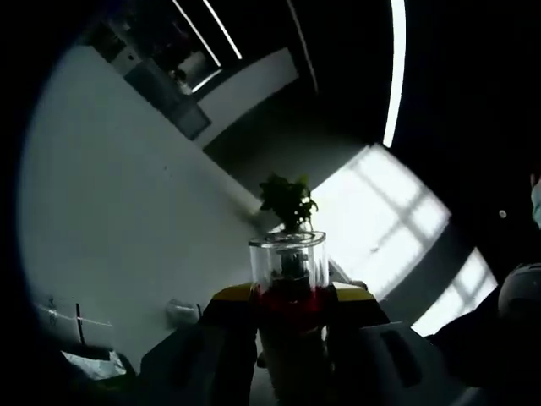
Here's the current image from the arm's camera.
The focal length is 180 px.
[request] Can you tell me whether the spot at 293,168 or the spot at 301,188 is closer to the camera?
[reply] The spot at 301,188
[request] Distance, the spot at 190,271 to the spot at 406,293 in metres?
[reply] 2.4 meters
[request] The spot at 190,271 or the spot at 406,293: which one is nearer the camera?
[reply] The spot at 190,271
[request] Distance of the spot at 317,222 from the lens in metres?
[reply] 2.3 meters
[request] How far from the camera would you say the spot at 304,142 is in metres?
[reply] 2.6 meters
[request] please estimate depth for the spot at 386,269
Answer in metres.
[reply] 1.9 meters
